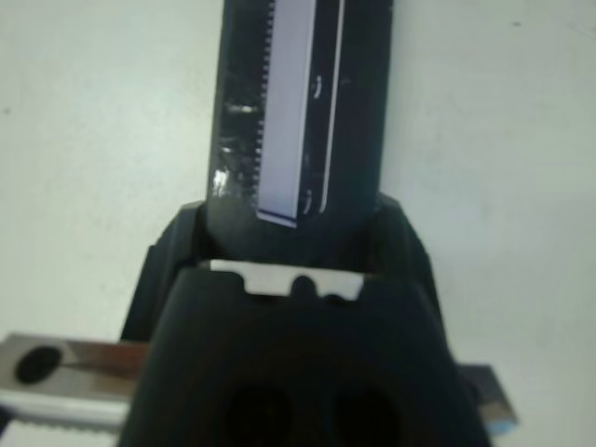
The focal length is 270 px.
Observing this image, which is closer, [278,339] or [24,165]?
[278,339]

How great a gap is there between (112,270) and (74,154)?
58 millimetres

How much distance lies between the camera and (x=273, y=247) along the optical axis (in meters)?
0.09

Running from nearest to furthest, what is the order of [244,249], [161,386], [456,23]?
[161,386] < [244,249] < [456,23]

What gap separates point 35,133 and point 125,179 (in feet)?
0.16

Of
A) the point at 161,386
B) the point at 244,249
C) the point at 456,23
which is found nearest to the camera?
the point at 161,386

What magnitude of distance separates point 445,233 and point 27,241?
202mm

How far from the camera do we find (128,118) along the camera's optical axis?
0.13 meters

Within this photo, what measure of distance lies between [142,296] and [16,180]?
0.12 meters

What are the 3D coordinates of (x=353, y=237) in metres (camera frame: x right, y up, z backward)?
(0.023, -0.004, -0.090)

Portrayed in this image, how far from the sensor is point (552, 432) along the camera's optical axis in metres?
0.13

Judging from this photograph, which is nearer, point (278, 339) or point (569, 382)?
point (278, 339)

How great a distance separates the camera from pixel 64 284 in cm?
13.5

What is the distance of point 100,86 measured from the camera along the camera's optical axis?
12.7cm

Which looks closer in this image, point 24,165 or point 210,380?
point 210,380

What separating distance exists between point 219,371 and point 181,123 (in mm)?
115

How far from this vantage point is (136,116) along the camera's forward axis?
127 mm

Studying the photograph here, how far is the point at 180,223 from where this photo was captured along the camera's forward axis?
0.280 feet

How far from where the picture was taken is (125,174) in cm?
12.9

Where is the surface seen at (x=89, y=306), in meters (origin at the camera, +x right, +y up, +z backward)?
(-0.094, -0.040, -0.135)

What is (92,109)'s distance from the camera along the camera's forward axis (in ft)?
0.42

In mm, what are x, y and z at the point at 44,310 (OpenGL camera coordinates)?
(-119, -43, -136)

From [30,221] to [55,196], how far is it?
18 mm
